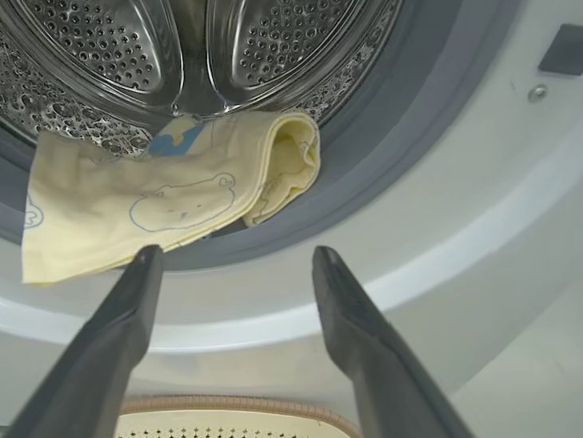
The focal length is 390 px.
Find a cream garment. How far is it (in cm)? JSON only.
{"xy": [223, 170], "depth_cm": 27.9}
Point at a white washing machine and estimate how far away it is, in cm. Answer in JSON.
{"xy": [511, 126], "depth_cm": 20.1}
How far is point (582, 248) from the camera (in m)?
0.241
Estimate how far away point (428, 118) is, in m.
0.196
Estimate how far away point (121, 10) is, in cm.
51.0
